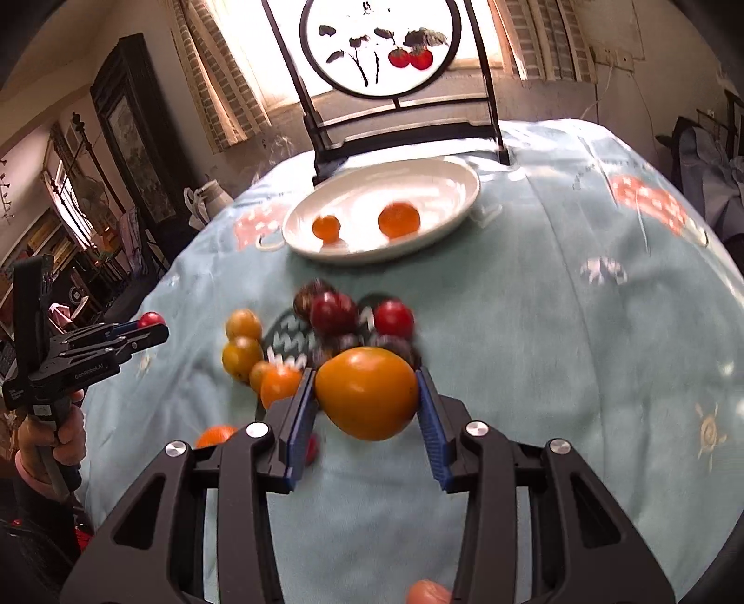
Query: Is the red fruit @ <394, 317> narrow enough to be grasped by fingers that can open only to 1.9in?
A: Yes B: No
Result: A: Yes
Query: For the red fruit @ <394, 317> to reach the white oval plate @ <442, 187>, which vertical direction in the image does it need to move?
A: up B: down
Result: A: up
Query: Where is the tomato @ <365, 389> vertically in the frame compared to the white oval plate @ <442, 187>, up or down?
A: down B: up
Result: A: down
